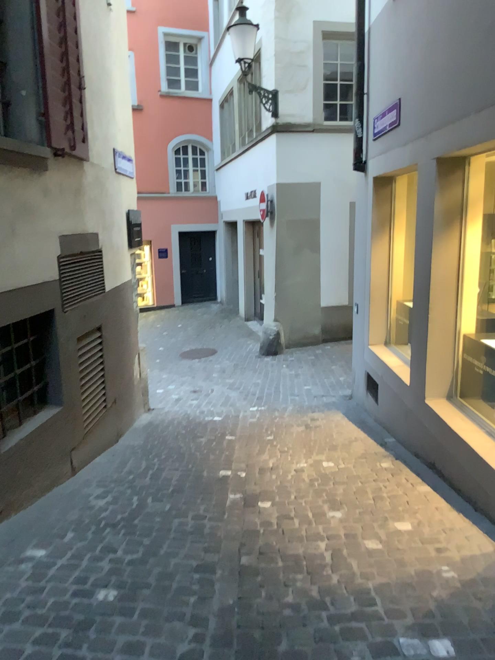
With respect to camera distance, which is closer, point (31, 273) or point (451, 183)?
point (31, 273)

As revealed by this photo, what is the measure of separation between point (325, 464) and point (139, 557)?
1.84m

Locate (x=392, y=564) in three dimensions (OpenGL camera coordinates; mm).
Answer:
(686, -1141, -2584)

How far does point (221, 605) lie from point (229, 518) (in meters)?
0.88

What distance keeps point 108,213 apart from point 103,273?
529 millimetres

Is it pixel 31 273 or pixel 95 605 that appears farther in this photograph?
pixel 31 273

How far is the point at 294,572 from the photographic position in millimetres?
2562

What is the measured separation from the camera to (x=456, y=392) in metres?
4.02

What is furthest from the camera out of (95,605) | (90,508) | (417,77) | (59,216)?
(417,77)

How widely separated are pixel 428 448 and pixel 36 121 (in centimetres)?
349

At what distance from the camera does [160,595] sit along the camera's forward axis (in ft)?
7.72

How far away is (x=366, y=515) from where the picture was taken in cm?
316

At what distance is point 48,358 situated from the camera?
3709mm

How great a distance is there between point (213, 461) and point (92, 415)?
41.1 inches

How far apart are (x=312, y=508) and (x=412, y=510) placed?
584mm

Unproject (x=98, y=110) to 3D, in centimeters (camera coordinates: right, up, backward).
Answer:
(-119, 170, -439)

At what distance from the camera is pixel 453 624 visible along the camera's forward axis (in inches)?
83.0

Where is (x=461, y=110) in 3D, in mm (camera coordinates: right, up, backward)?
(1275, 1256, -3246)

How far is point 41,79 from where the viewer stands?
11.5 feet

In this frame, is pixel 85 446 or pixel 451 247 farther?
pixel 85 446

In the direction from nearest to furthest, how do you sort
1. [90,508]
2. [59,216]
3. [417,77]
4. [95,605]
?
1. [95,605]
2. [90,508]
3. [59,216]
4. [417,77]

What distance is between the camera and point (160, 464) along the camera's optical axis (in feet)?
13.7

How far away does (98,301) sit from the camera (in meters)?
4.47
